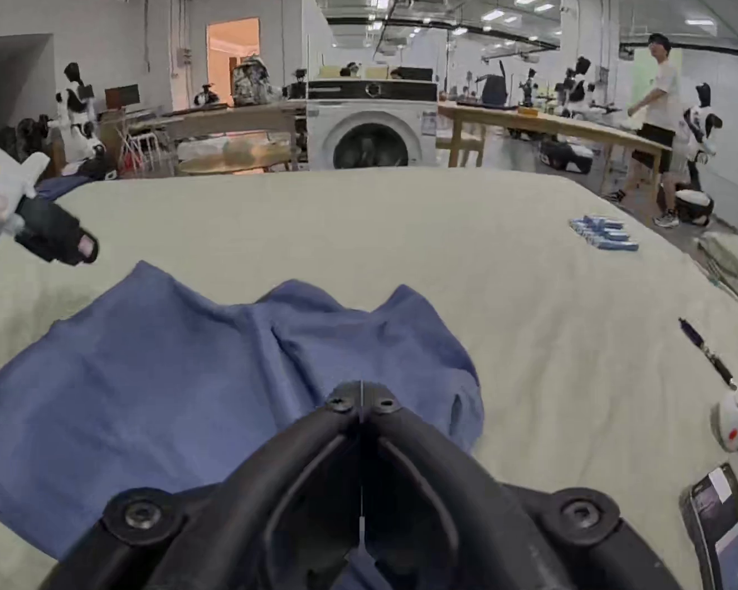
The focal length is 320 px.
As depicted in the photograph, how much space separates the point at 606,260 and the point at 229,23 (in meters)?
7.166

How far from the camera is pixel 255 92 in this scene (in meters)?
1.333

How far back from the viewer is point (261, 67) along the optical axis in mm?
1307

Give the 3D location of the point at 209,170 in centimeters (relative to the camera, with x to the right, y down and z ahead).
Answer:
(-84.7, -63.7, 144.4)

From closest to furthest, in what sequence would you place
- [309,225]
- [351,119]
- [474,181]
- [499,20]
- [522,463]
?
[522,463]
[309,225]
[474,181]
[351,119]
[499,20]

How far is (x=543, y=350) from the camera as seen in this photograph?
31.3 cm

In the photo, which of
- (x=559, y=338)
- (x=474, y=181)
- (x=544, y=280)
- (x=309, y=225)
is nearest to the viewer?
(x=559, y=338)

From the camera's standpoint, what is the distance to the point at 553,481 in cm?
20.0

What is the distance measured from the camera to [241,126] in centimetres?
134.3

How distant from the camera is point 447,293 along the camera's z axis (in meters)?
0.397

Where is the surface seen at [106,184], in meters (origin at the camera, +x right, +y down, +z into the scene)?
(-0.928, -0.351, 0.810)

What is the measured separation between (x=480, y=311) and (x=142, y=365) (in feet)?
1.262

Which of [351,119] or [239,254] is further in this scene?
[351,119]

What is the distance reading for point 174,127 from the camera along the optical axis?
1.278 meters

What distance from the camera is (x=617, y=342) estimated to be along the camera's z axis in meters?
0.312

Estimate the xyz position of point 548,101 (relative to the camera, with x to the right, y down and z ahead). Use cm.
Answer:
(373.8, -377.7, 495.4)

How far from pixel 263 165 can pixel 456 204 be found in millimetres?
1227

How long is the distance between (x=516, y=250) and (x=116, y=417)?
0.579 metres

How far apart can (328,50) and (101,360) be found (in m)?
8.825

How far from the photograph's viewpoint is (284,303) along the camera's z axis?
1.121ft

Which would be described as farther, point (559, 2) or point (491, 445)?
point (559, 2)

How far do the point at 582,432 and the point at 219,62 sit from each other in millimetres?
7270

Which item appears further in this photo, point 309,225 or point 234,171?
point 234,171
